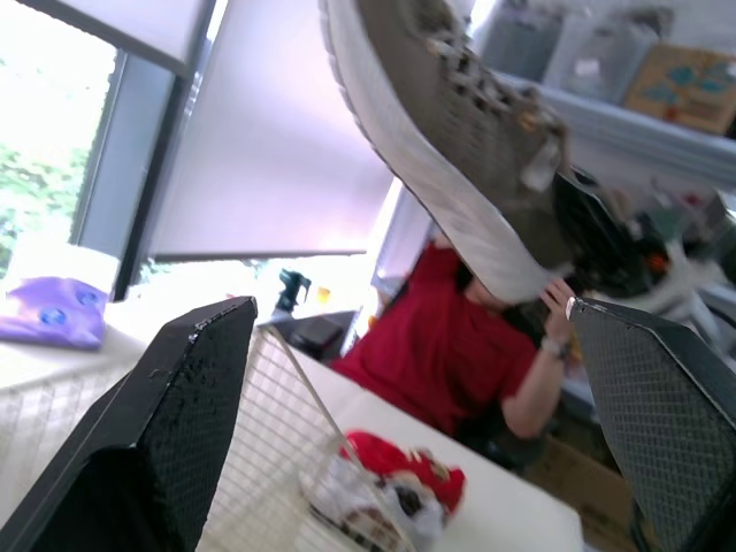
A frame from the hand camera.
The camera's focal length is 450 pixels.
farther from camera (the surface at column 706, row 373 vs the person @ column 447, row 346) - The person @ column 447, row 346.
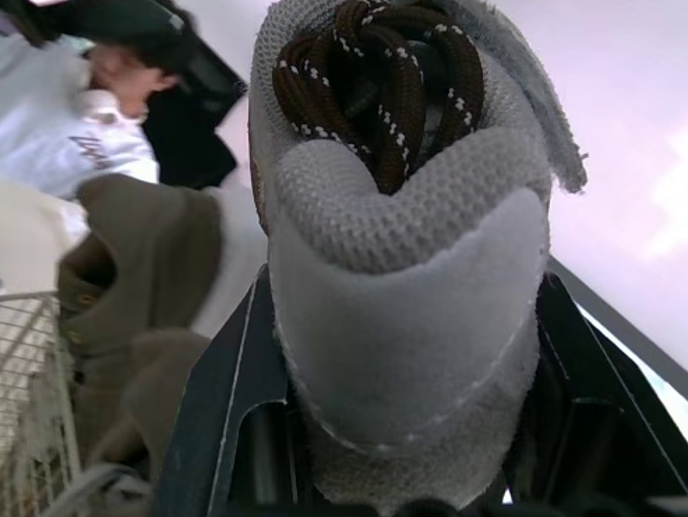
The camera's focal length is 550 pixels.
farther from camera (the held shoe @ column 401, row 203 vs the surface at column 131, row 246) - The surface at column 131, row 246.
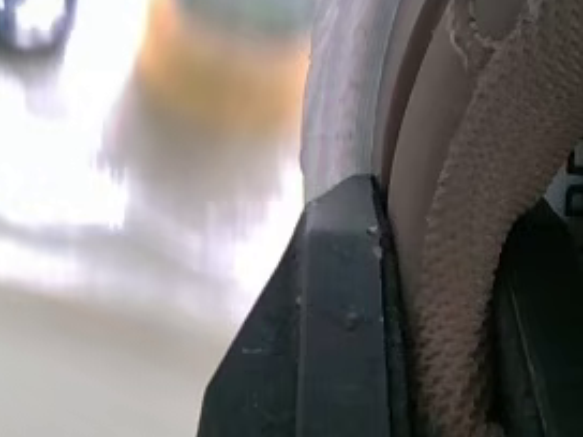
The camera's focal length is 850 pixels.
farther from camera (the surface at column 174, row 18 vs the surface at column 487, row 369) - The surface at column 174, row 18.
